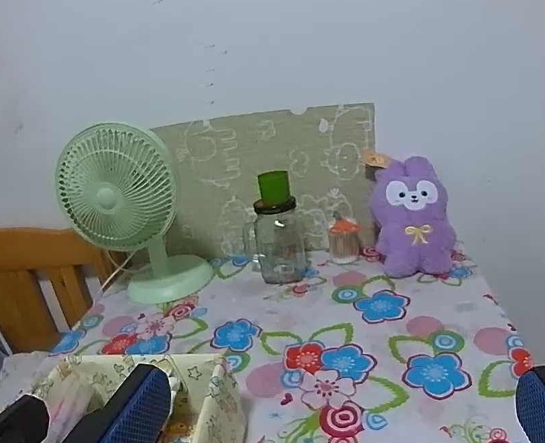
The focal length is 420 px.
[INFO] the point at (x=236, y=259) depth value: 86.5 cm
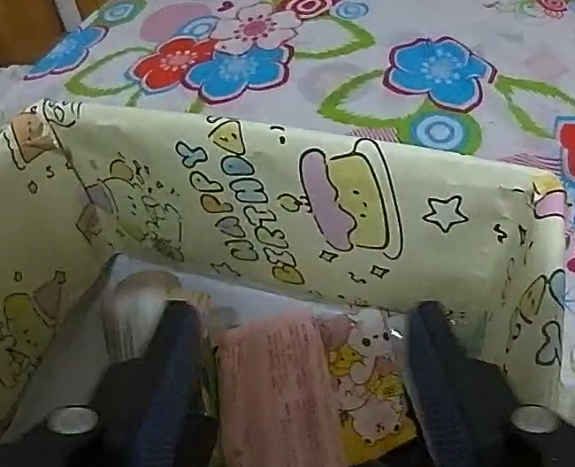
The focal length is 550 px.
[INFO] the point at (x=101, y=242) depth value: 24.3 cm
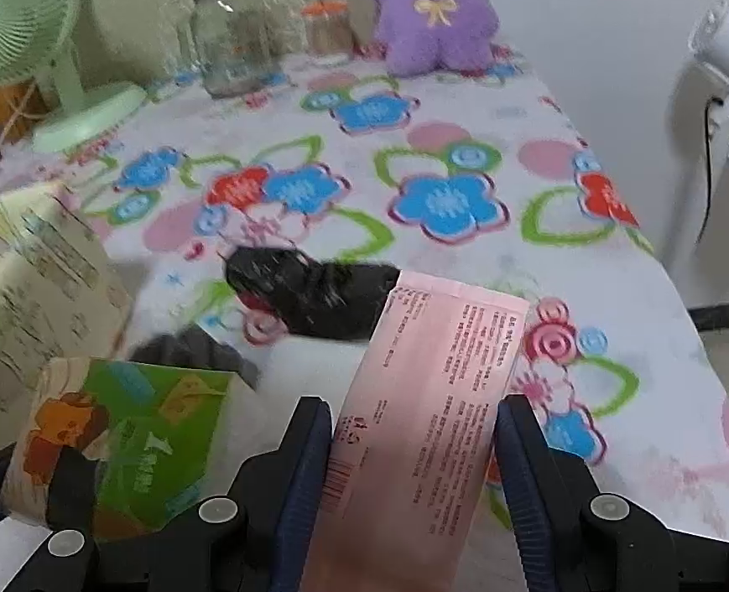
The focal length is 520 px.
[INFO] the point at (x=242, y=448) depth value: 12.5 cm
